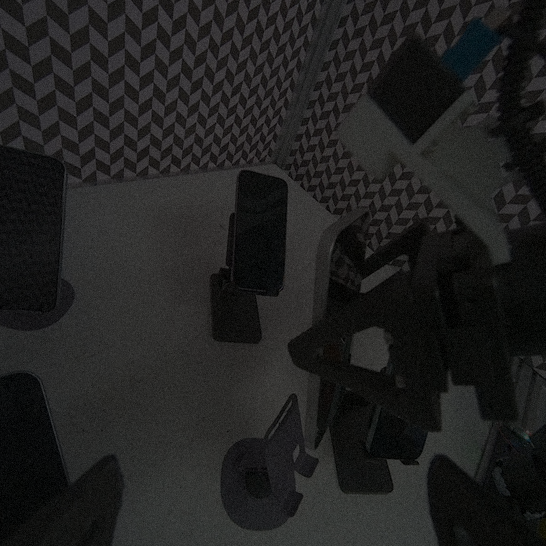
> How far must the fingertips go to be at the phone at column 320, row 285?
approximately 9.9cm
